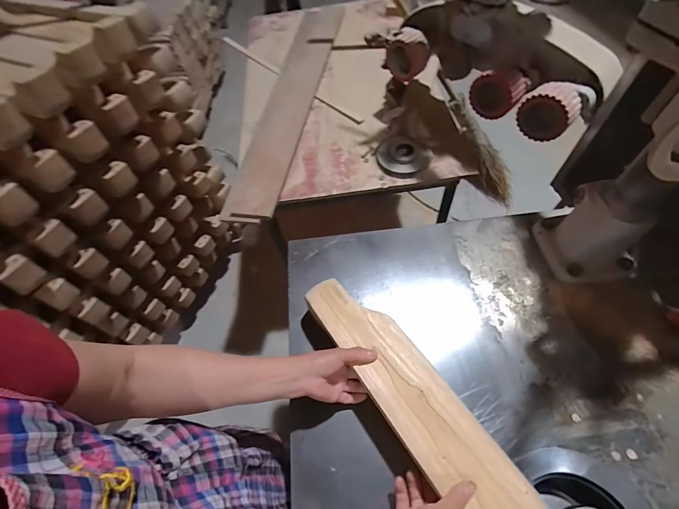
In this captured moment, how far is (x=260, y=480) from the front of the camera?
46.6 centimetres

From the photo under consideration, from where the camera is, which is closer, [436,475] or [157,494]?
[157,494]

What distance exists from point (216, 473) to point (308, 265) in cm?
37.7

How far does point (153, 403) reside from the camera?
0.373 m

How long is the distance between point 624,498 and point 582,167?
66.8cm

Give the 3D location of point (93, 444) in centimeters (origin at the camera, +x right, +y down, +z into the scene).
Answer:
(-18.1, 14.0, 24.0)

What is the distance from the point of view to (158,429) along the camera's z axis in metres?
0.388

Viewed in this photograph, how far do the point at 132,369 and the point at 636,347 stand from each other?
0.740 metres

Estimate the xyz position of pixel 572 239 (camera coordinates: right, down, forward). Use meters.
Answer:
(0.421, -0.026, 0.589)

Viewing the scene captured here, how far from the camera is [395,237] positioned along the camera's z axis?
2.227 feet

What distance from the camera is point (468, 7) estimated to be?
0.806 metres

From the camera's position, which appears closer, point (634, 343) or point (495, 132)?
point (634, 343)

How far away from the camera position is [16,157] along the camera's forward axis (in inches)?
27.52

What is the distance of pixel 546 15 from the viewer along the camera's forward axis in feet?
2.480

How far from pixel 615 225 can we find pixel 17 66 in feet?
4.047

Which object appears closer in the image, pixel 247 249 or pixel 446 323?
pixel 446 323

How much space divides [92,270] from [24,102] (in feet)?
1.414

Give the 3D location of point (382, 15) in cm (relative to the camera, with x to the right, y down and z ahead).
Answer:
(18.4, -103.0, 140.4)

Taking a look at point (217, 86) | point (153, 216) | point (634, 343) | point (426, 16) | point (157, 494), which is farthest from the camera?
point (217, 86)

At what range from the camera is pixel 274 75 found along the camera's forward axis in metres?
1.394

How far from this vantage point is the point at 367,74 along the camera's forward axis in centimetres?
121.5

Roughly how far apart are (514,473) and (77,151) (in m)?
1.034

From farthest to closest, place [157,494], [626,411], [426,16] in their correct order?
[426,16]
[626,411]
[157,494]
